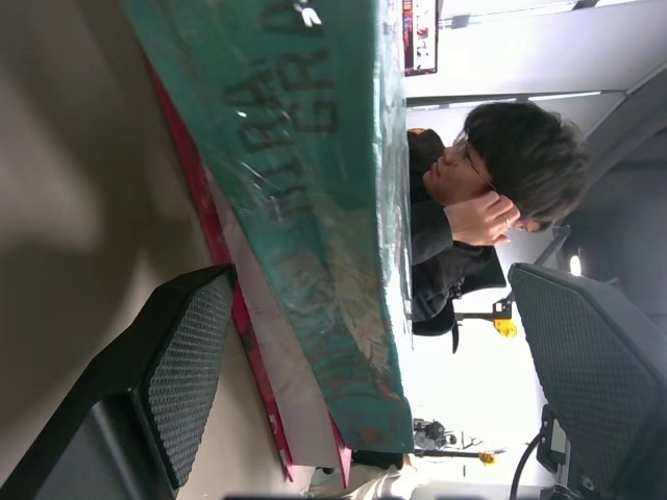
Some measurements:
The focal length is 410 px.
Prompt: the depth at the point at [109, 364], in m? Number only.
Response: 0.061

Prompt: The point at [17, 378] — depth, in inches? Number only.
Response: 2.6

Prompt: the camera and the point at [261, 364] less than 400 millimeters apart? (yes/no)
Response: yes

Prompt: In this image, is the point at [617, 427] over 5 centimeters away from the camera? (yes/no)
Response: yes

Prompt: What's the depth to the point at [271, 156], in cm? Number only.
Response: 7.0

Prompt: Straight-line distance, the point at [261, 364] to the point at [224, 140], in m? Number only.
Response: 0.119

